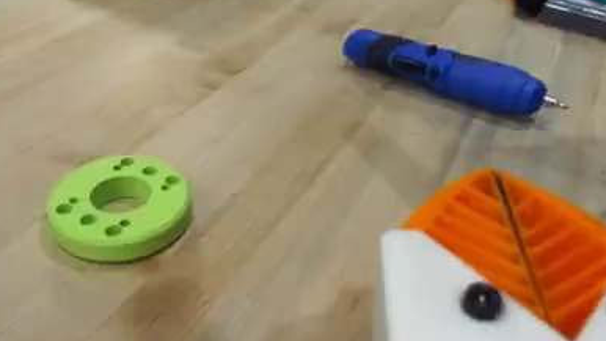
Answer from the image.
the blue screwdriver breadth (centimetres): 4.5
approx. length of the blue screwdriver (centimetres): 23.4
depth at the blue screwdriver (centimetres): 55.1
